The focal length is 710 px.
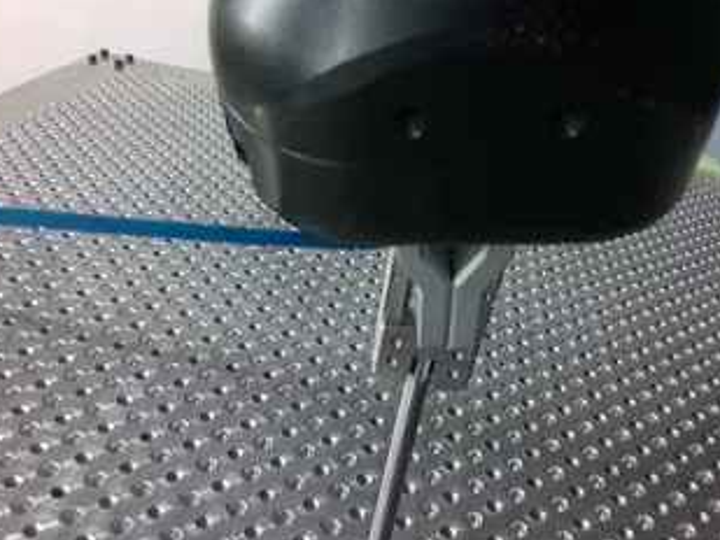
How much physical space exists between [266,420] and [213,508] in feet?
0.192

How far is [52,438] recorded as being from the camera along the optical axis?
31.6cm

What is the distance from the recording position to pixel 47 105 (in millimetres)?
669

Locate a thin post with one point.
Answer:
(392, 469)

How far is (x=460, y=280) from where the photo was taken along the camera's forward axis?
15.2 cm

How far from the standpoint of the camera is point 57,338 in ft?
1.236

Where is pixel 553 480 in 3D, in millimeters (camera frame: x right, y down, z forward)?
(92, 101, 333)

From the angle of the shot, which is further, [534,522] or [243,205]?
[243,205]

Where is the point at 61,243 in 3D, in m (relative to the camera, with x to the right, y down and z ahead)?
(-0.188, -0.017, 0.459)

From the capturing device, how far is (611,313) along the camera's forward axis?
483 mm

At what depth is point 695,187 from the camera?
74.9cm

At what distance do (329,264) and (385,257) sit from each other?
44 millimetres

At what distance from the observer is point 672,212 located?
66.9cm

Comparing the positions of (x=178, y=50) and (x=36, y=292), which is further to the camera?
(x=178, y=50)

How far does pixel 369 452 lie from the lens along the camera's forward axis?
0.338 m

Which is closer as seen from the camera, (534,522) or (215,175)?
(534,522)

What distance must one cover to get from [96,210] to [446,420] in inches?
11.61

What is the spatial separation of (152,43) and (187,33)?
0.229 ft
